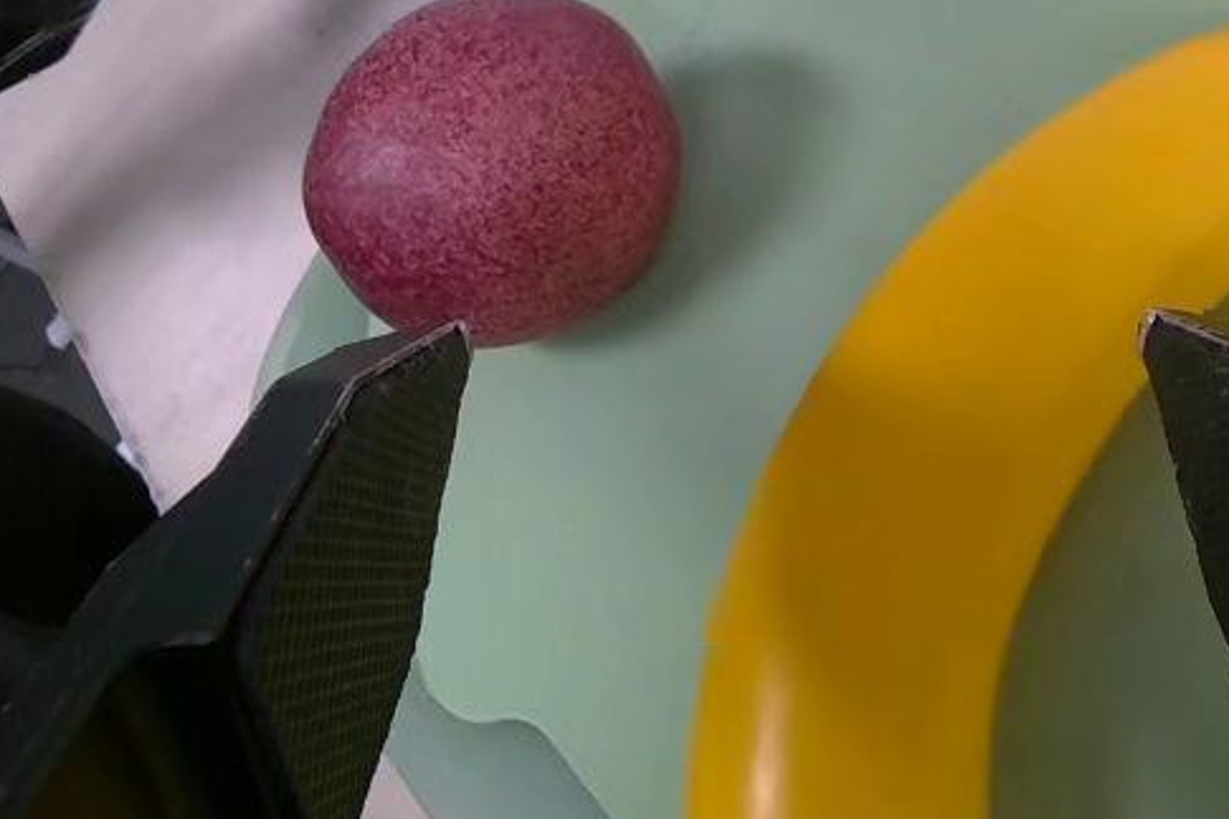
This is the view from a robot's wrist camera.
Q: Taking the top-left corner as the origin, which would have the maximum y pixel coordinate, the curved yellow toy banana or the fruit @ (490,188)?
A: the curved yellow toy banana
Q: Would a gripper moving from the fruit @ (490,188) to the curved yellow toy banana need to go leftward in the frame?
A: no
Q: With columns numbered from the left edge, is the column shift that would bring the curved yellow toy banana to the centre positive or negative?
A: negative
